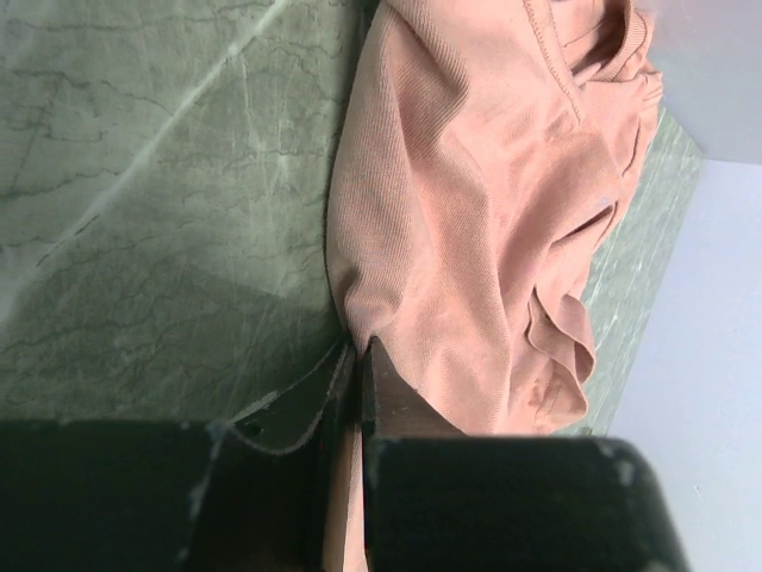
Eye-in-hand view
The pink cloth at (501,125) within 0.17 m of the fingers' ends? (Y/N) -> Y
